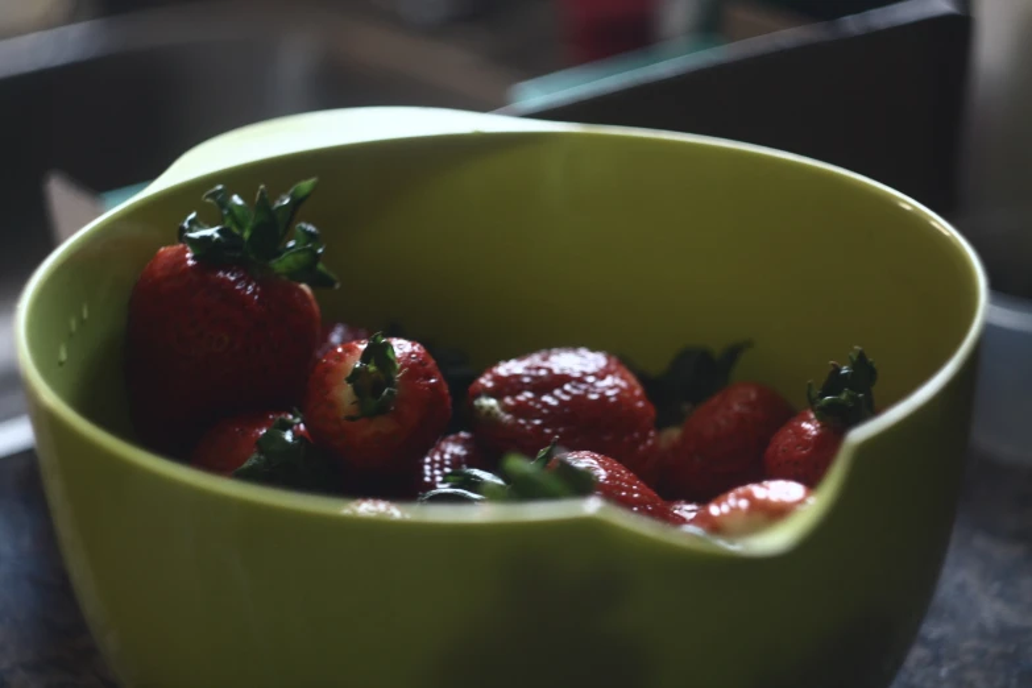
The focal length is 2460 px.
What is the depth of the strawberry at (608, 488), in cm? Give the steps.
Endpoints: (561, 452), (684, 523)
Actual size ≈ 2.9 cm
Size in the image = √((684 - 561)² + (523 - 452)²) = 142 px
Distance = focal length × actual size / size in the image = 2460 × 2.9 / 142 = 50.2 cm
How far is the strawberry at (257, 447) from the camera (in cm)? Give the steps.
Endpoints: (193, 455), (339, 479)
Actual size ≈ 3.1 cm
Size in the image = √((339 - 193)² + (479 - 455)²) = 148 px
Distance = focal length × actual size / size in the image = 2460 × 3.1 / 148 = 51.5 cm
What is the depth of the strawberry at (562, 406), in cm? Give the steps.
Endpoints: (467, 391), (654, 422)
Actual size ≈ 4.2 cm
Size in the image = √((654 - 467)² + (422 - 391)²) = 190 px
Distance = focal length × actual size / size in the image = 2460 × 4.2 / 190 = 54.4 cm
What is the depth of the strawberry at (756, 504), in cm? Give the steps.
Endpoints: (702, 530), (801, 484)
Actual size ≈ 2.1 cm
Size in the image = √((801 - 702)² + (530 - 484)²) = 109 px
Distance = focal length × actual size / size in the image = 2460 × 2.1 / 109 = 47.4 cm
